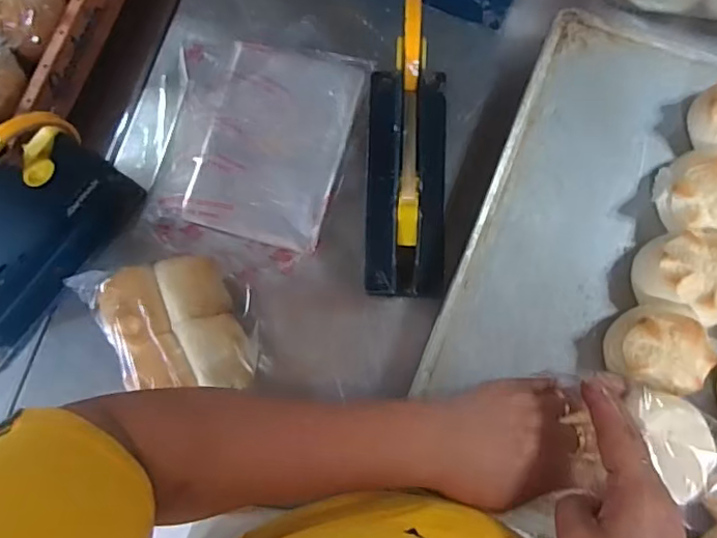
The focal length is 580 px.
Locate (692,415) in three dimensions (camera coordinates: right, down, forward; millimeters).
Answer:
(247, 109, 422)

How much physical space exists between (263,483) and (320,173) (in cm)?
30.4

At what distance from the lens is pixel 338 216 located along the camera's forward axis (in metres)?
0.549

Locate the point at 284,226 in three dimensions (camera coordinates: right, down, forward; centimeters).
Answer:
(-6.8, -3.9, 54.7)

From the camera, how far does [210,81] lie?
0.570 m

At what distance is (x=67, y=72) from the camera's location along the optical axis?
21.25 inches

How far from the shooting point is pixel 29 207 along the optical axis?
48.9 cm

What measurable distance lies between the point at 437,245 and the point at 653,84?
0.240 m

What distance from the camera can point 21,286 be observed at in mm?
535

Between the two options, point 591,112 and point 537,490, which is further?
point 591,112

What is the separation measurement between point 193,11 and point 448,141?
0.289 m

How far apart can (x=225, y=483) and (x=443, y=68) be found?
429 millimetres

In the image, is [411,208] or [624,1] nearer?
[411,208]

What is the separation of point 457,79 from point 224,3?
0.821 feet

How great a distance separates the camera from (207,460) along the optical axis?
33.2 centimetres

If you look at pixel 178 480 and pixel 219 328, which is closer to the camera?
pixel 178 480

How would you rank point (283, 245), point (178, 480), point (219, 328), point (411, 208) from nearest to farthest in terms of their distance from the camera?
point (178, 480)
point (411, 208)
point (219, 328)
point (283, 245)

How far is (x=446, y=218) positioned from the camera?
0.543 m

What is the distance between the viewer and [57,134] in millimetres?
467

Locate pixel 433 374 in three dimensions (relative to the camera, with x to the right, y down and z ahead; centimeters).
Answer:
(6.4, 9.0, 49.1)

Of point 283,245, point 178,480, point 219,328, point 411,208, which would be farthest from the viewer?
point 283,245

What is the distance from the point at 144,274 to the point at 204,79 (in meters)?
0.206

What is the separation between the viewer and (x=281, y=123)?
1.849 feet
